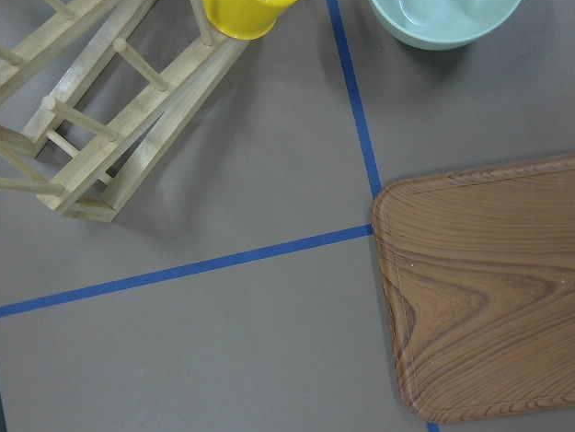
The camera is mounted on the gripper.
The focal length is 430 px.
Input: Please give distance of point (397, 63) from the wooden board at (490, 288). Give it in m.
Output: 0.223 metres or so.
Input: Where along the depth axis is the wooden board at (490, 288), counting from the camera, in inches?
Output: 14.9 inches from the camera.
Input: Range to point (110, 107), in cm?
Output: About 42.3 centimetres from the camera.
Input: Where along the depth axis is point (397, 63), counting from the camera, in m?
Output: Maybe 0.405 metres.
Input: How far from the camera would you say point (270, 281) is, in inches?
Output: 15.8 inches or so.
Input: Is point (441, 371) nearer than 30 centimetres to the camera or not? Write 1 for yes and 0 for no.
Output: 0
